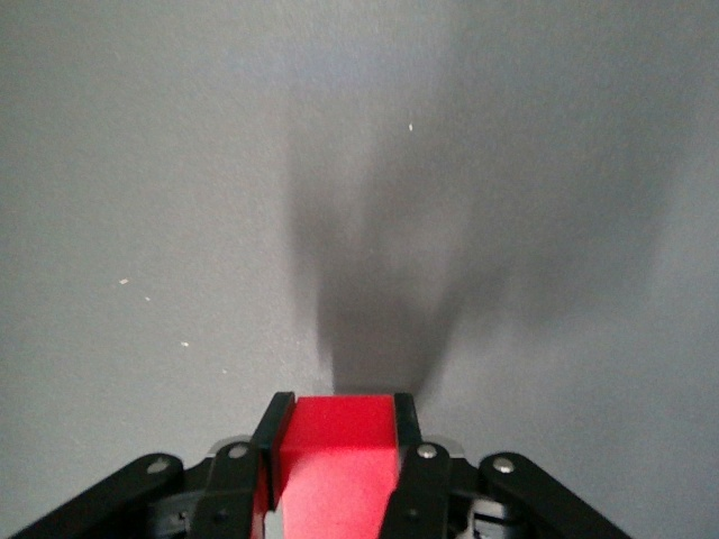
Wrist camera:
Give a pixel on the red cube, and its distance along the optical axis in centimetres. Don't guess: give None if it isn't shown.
(337, 455), 12.2cm
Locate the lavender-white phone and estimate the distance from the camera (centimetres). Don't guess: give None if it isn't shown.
None
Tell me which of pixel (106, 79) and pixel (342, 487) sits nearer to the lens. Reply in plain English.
Of pixel (106, 79) and pixel (342, 487), the shallower in depth is pixel (342, 487).
